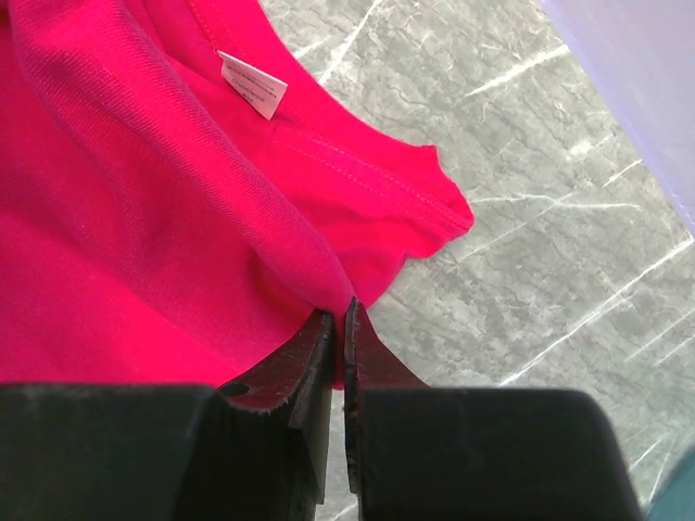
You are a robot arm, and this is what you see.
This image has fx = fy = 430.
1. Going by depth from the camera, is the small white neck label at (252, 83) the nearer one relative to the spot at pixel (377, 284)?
yes
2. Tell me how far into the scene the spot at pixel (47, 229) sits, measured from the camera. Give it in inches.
Depth: 6.3 in.
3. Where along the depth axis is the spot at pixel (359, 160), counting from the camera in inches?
7.6 in from the camera.
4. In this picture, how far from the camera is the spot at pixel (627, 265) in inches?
The spot at pixel (627, 265) sits about 10.1 in away.
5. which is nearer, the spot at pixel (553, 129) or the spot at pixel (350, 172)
The spot at pixel (350, 172), by the look of it.
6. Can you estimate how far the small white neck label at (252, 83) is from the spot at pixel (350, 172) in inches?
Roughly 2.2 in.
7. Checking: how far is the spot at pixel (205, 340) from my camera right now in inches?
It's 6.9 in away.
